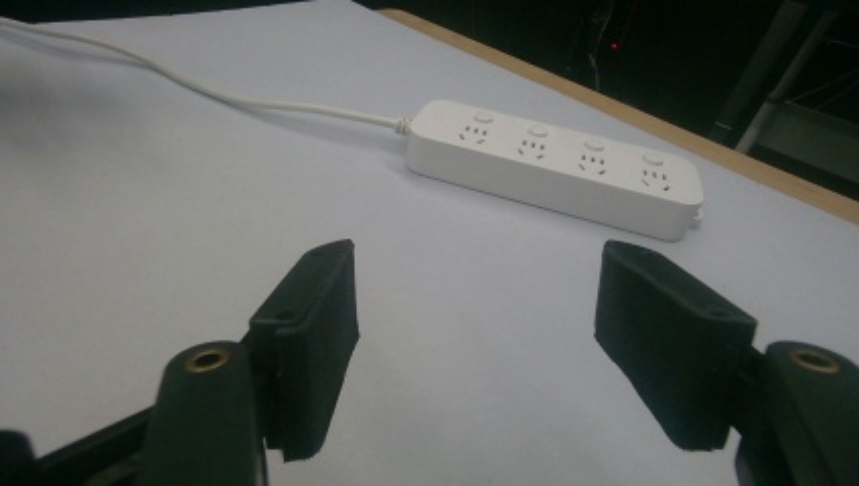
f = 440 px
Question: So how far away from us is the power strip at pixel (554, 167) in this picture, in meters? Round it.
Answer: 0.29 m.

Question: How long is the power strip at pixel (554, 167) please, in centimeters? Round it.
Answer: 19 cm.

